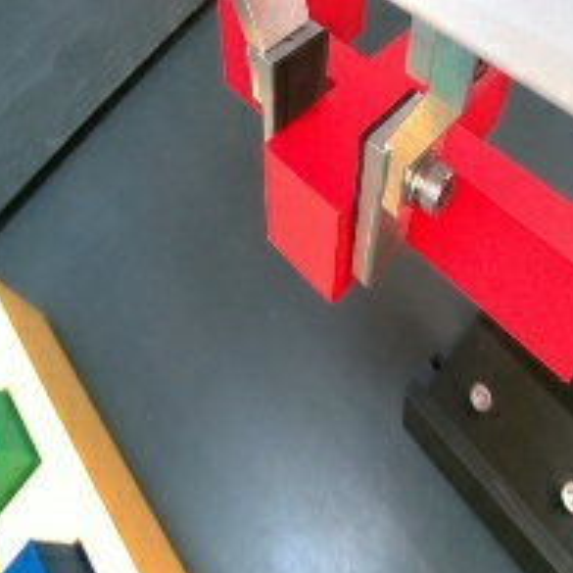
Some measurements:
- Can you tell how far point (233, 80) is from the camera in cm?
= 20.8
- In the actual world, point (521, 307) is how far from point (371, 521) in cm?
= 12.3
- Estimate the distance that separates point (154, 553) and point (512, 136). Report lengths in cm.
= 26.5
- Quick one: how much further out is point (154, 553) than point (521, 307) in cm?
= 7.5
